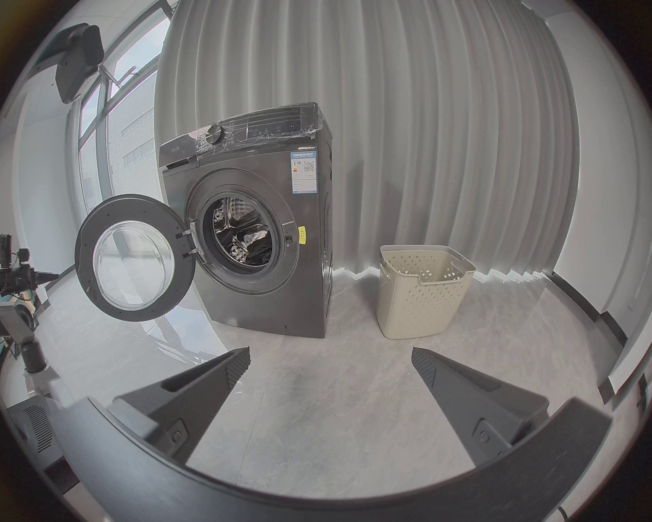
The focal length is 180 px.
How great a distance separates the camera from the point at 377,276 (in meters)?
1.161

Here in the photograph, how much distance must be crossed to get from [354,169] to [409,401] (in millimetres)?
1069

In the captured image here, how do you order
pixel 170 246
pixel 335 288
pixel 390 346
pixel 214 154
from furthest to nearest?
pixel 335 288 → pixel 390 346 → pixel 170 246 → pixel 214 154

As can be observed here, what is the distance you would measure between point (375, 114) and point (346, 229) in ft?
2.187

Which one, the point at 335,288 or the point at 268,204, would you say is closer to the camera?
the point at 268,204

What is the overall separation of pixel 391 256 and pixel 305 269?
1.381ft

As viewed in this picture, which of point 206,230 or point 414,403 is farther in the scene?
point 206,230

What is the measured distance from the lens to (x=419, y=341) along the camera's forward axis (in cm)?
68.0

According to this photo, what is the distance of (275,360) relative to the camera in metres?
0.629

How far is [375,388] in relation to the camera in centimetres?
51.8

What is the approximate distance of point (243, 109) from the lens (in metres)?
0.728

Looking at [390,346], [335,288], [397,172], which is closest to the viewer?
[390,346]

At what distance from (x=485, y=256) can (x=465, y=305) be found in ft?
1.529

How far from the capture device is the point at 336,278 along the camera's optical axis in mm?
1160

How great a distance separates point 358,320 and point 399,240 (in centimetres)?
54.4

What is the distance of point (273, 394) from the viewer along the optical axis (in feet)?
1.642

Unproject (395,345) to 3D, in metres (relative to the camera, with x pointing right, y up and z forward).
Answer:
(0.291, -0.362, 0.674)

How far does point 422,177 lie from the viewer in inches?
33.58

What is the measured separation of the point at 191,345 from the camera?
2.121 feet

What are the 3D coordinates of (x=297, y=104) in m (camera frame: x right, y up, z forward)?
(-0.072, 0.385, 0.343)

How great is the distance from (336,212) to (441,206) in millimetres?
636

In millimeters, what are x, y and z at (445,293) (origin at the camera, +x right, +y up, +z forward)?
(444, -123, 577)

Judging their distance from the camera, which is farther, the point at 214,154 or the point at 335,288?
the point at 335,288
